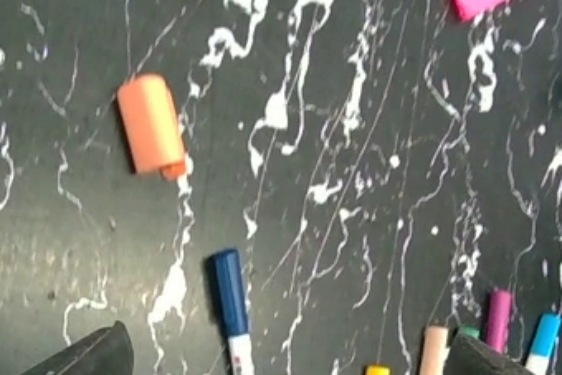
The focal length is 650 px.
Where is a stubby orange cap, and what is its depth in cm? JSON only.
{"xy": [154, 128], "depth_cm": 27.9}
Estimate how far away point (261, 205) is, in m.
0.327
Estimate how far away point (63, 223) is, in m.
0.277
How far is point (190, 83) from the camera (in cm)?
31.0
